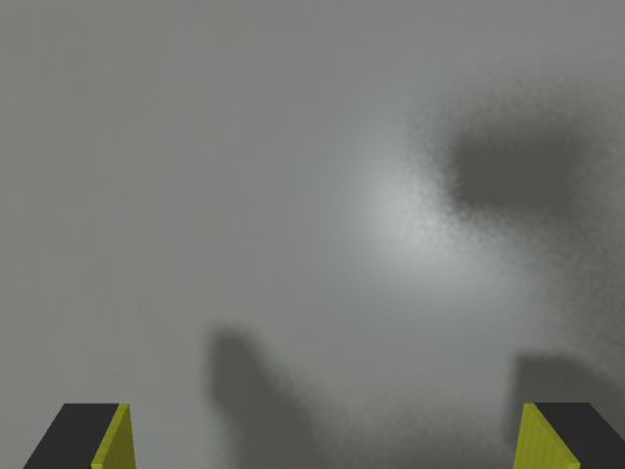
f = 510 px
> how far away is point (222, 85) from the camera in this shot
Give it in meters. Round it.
0.16 m
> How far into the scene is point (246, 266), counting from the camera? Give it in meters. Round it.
0.17 m
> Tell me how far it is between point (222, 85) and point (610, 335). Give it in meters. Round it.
0.13 m
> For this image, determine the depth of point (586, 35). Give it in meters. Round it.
0.14 m
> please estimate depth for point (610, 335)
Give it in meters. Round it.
0.14 m
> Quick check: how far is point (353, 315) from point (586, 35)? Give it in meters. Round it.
0.10 m
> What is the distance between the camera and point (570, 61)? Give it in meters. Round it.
0.14 m
